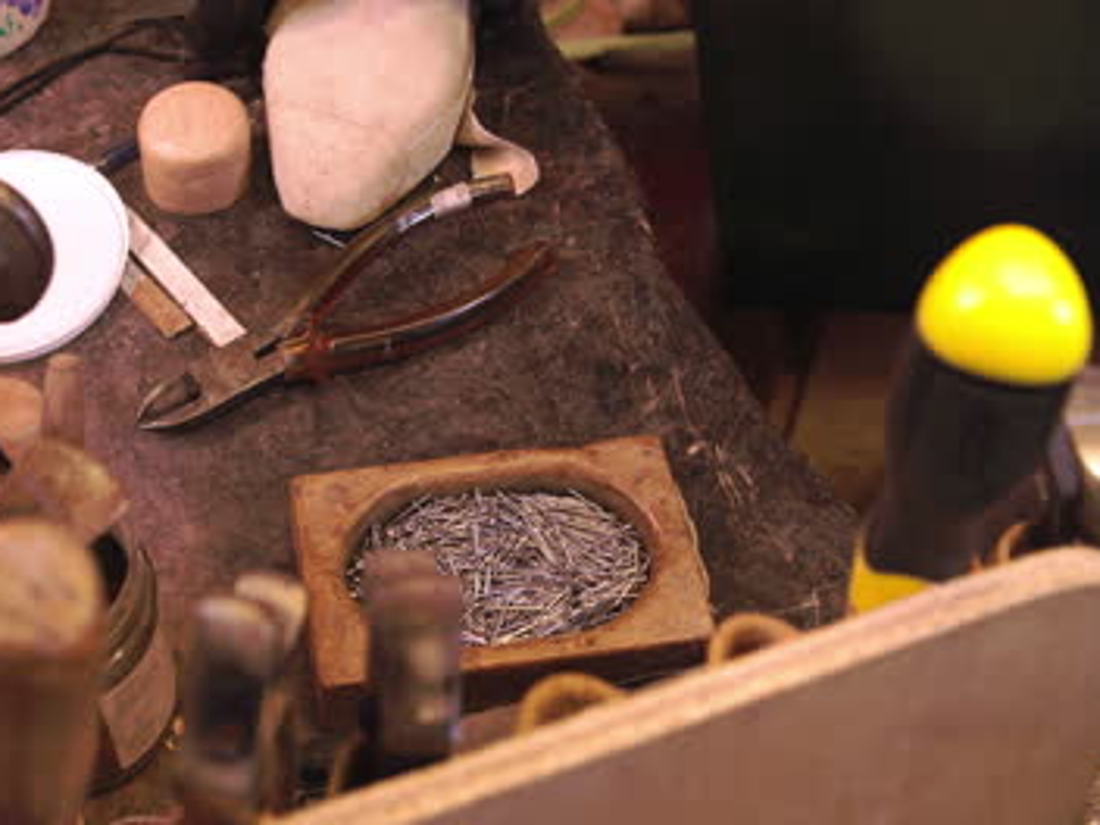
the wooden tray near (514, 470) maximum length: 152 mm
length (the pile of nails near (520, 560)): 111 mm
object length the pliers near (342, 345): 185 mm
